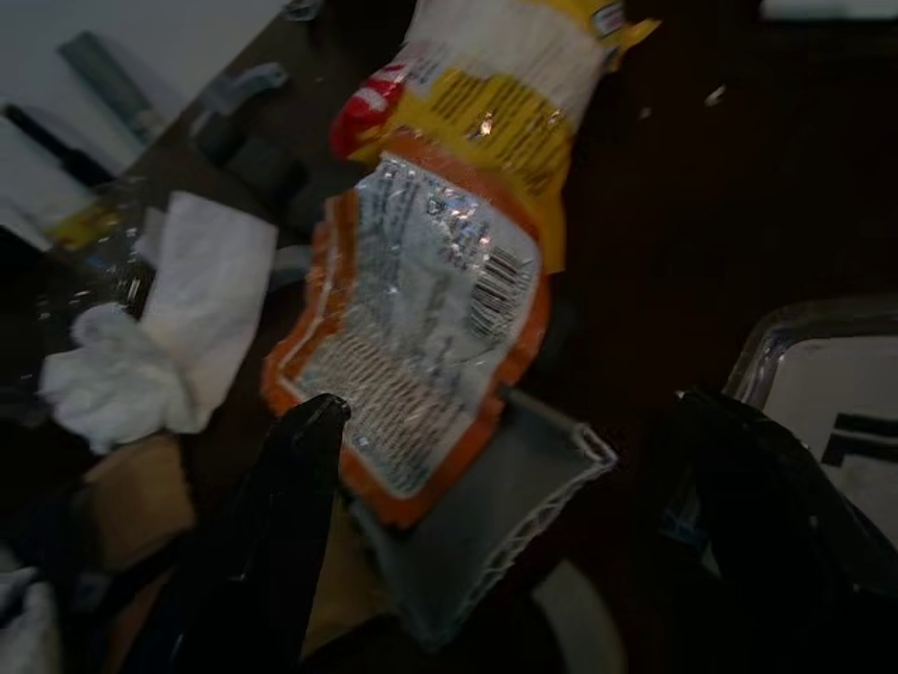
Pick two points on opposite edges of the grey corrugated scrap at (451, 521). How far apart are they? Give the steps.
Actual size ≈ 5.2 cm
Opposite edges: (388, 585), (559, 414)
Size in pixels = √((559 − 388)² + (585 − 414)²) = 242 px
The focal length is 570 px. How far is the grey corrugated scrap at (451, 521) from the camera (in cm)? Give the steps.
Distance from the camera = focal length × actual size ÷ size in pixels = 570 × 5.2 ÷ 242 = 12.2 cm
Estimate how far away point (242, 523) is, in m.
0.071
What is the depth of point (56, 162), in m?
0.473
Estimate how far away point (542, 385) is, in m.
0.140
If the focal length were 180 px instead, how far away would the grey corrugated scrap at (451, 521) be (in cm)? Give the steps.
Distance from the camera = focal length × actual size ÷ size in pixels = 180 × 5.2 ÷ 242 = 3.9 cm
